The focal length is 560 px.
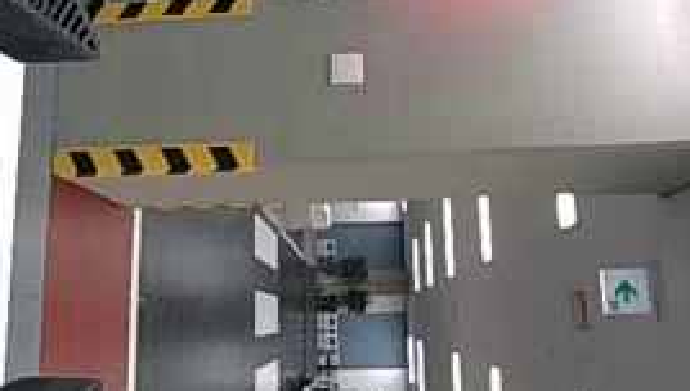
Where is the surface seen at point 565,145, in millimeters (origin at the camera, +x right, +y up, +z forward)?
(788, 179, 2085)

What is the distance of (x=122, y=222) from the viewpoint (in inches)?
115.02

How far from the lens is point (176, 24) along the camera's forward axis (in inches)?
87.45

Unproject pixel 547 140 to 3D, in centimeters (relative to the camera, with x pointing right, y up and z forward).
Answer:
(72.5, 19.8, 208.8)

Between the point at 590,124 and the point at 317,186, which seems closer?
the point at 590,124

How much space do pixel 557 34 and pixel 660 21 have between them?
380 mm

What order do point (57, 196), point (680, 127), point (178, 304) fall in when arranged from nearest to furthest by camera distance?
point (680, 127) → point (57, 196) → point (178, 304)

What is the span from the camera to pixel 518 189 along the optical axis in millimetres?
2726

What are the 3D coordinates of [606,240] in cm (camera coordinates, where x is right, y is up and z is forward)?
(157.9, -27.9, 350.4)

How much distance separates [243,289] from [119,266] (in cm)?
321.4

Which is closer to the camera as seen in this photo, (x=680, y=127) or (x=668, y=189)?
(x=680, y=127)

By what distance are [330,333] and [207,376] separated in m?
9.195

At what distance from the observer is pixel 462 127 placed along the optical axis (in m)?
2.104

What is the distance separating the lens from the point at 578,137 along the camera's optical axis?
2.089 m

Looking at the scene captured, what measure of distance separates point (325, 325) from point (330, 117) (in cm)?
1185.9

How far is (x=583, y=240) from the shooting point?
12.653ft

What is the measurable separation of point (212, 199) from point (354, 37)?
1034 millimetres

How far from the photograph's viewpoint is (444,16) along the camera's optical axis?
2212mm

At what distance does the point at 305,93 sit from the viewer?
2.144 m

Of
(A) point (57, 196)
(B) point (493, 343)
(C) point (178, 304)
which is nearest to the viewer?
(A) point (57, 196)

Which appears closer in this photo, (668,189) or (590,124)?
(590,124)

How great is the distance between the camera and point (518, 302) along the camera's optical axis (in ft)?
17.610

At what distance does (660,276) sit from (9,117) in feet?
9.953
